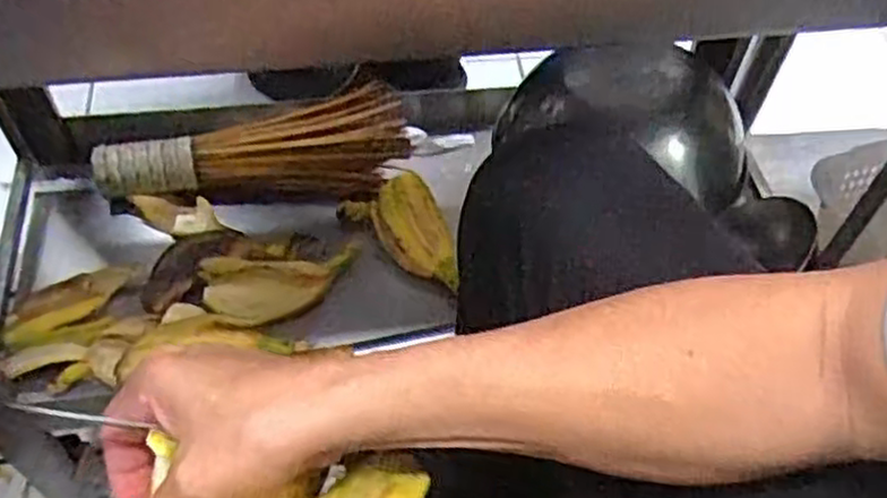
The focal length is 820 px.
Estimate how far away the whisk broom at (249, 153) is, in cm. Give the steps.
Opposite edges: (100, 191), (405, 120)
Actual span: about 29.4 cm
Apparent span = sqrt((405 - 100)^2 + (191 - 120)^2) = 313 px
Depth = focal length * actual span / apparent span = 820 * 29.4 / 313 = 77.0 cm
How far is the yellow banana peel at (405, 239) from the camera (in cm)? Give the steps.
Opposite edges: (342, 203), (455, 293)
Actual span: about 13.3 cm
Apparent span = sqrt((455 - 342)^2 + (293 - 203)^2) = 144 px
Depth = focal length * actual span / apparent span = 820 * 13.3 / 144 = 75.7 cm
